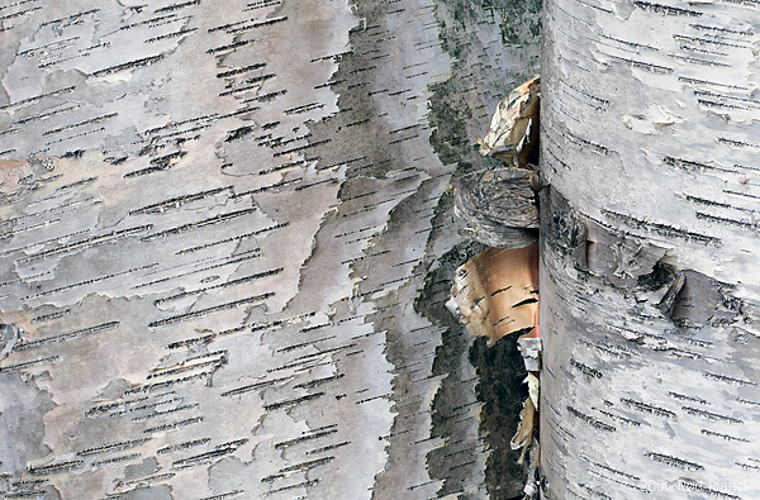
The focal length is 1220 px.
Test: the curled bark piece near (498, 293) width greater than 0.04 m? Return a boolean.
True
